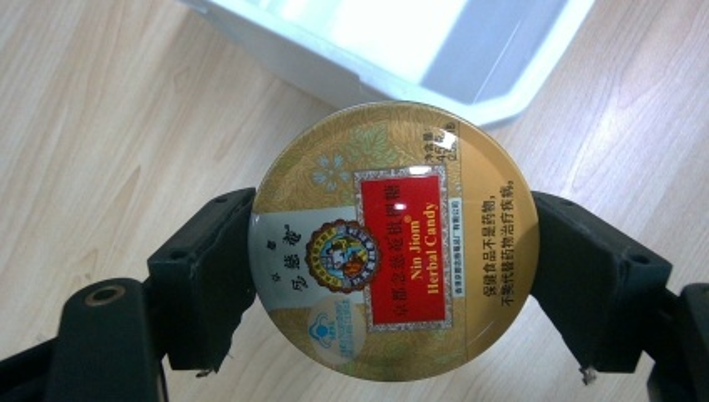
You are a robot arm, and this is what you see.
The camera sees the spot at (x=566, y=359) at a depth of 8.9 inches.
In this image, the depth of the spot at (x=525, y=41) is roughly 9.3 inches.
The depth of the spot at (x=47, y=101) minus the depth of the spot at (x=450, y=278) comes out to 8.1 inches.
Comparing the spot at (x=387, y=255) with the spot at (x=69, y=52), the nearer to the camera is the spot at (x=387, y=255).
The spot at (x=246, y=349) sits 10.1 inches from the camera.
